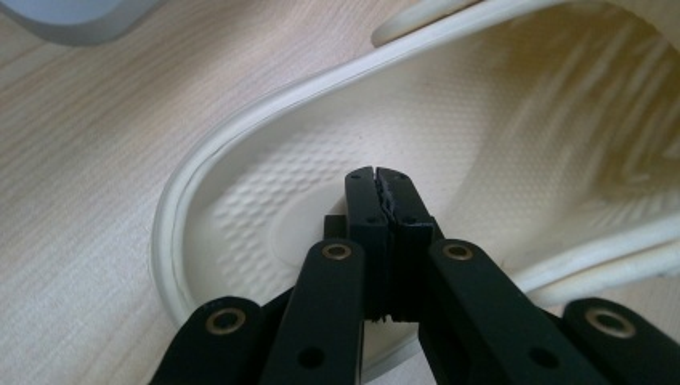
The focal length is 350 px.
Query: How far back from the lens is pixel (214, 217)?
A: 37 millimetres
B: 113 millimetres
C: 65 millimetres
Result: B
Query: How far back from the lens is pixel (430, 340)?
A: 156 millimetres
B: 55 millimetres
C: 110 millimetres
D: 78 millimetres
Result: D
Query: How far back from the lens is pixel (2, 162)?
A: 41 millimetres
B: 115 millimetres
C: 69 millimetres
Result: B
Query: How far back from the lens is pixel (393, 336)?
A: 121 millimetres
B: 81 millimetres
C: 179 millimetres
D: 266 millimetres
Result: A
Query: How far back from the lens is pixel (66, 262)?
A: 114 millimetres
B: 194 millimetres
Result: A
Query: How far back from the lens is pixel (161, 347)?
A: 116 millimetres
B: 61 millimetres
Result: A
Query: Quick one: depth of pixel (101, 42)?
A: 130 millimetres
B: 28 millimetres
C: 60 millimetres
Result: A
